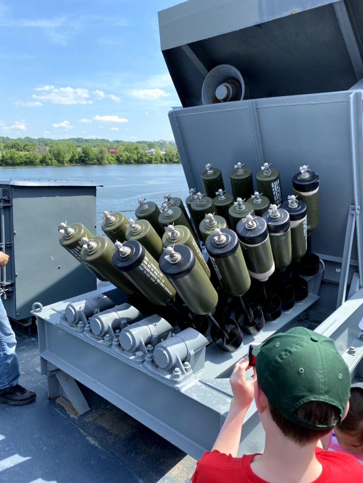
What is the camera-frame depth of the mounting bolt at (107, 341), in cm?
212.4
